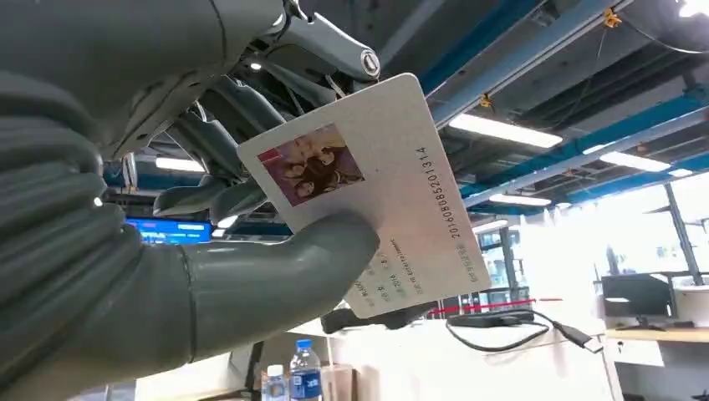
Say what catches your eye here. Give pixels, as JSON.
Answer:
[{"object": "white photo ID card", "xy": [380, 196]}]

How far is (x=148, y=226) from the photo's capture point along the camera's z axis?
4.79 m

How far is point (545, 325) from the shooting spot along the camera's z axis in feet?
1.33

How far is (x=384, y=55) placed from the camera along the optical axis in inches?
103.33
